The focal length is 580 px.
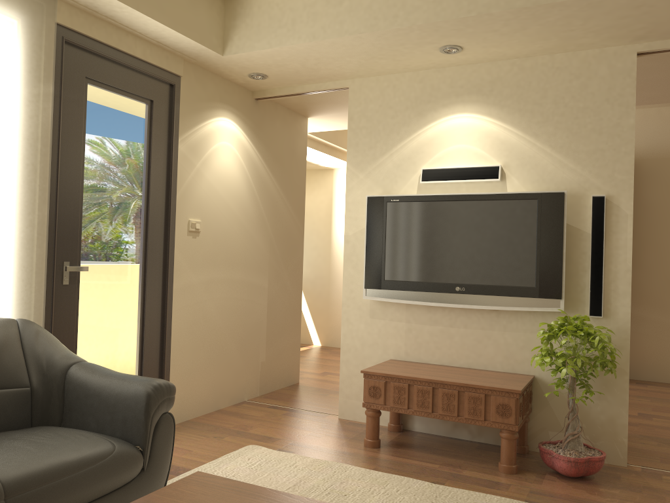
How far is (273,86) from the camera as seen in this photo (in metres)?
4.73

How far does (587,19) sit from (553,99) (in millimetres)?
615

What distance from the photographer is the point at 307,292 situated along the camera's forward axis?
27.3 ft

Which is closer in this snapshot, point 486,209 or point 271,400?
point 486,209

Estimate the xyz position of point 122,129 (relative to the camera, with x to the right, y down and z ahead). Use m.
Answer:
(-1.36, -0.78, 3.71)

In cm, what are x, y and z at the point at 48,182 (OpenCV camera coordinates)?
(-157, -38, 317)

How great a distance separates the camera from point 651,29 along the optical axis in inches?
132

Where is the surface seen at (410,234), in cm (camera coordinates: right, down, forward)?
(53, -12, 409)

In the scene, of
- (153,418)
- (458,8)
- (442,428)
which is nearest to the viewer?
(153,418)

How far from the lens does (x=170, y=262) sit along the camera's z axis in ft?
13.3

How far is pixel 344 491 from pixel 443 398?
2.86ft

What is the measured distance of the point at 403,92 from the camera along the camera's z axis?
4.27 meters

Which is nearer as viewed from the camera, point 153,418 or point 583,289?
point 153,418

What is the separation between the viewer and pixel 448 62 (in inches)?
159

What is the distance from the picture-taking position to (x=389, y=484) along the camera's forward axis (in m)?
3.14

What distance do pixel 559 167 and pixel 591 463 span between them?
180cm

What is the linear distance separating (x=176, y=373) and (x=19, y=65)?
2207 millimetres

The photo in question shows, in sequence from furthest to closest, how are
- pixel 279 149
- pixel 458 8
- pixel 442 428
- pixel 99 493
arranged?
pixel 279 149
pixel 442 428
pixel 458 8
pixel 99 493

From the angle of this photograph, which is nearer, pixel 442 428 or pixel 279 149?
pixel 442 428

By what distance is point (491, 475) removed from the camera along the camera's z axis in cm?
333

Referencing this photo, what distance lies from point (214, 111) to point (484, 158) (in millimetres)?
2049

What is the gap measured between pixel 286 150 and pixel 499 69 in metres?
2.14

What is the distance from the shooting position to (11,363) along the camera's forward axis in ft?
8.46
